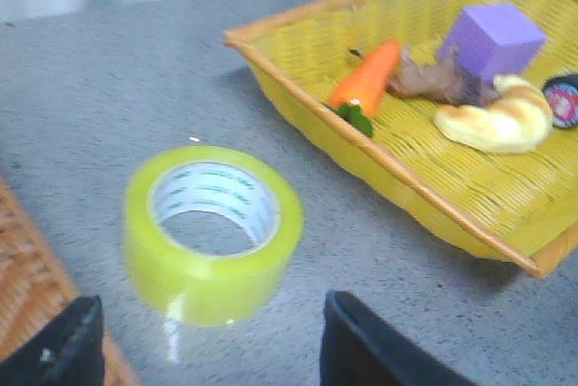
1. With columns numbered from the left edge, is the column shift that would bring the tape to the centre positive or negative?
Positive.
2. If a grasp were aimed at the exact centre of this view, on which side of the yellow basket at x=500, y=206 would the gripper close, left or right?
Left.
